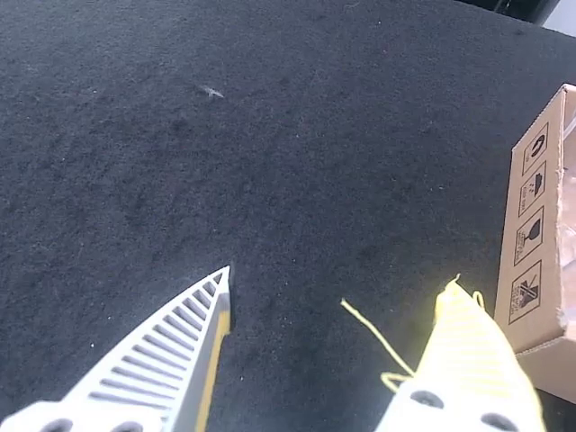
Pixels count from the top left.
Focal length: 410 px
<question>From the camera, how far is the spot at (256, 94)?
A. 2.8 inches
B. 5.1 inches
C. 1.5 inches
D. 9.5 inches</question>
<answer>D. 9.5 inches</answer>
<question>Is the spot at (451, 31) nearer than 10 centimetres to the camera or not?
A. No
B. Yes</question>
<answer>A. No</answer>
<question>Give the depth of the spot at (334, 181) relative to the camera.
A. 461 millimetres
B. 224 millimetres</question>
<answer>B. 224 millimetres</answer>
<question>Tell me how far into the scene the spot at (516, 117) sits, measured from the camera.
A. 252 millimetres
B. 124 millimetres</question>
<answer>A. 252 millimetres</answer>
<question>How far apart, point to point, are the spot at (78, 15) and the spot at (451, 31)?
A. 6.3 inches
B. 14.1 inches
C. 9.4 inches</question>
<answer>C. 9.4 inches</answer>
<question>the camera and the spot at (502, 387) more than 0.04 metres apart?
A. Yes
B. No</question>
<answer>A. Yes</answer>
